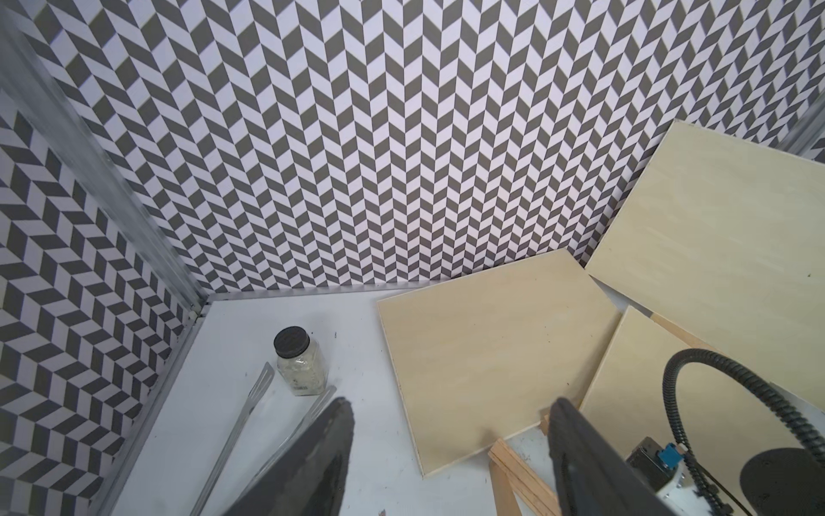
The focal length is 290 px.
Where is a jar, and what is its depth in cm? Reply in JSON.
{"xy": [299, 366], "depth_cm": 41.7}
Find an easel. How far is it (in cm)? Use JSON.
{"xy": [514, 465], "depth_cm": 37.5}
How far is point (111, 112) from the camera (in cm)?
38.8
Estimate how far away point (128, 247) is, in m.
0.453
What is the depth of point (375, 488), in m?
0.403
